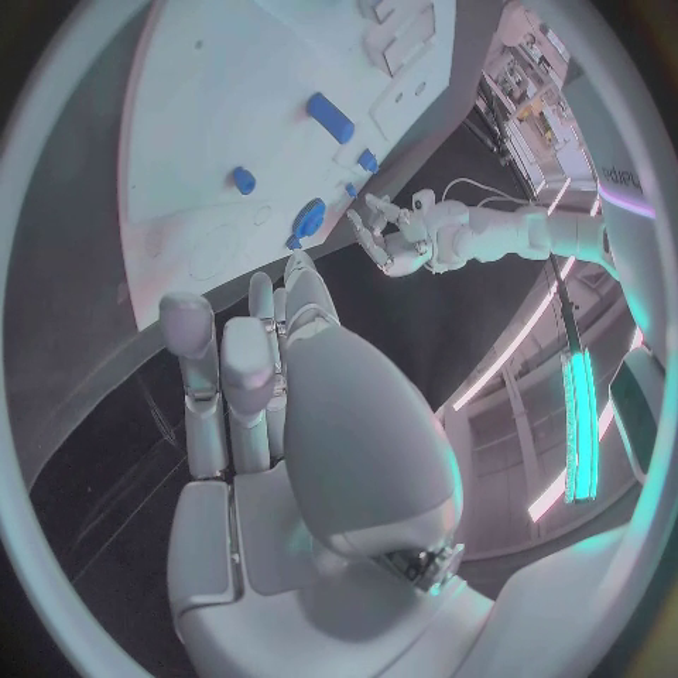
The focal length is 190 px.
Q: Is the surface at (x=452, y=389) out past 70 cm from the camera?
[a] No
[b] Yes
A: b
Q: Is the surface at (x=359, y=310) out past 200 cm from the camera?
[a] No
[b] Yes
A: a
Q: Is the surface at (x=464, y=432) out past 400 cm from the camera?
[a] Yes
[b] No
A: b
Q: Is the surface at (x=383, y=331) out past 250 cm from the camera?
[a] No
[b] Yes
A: a
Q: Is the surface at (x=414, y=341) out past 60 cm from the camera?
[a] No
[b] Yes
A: b
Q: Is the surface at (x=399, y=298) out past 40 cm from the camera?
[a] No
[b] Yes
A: b
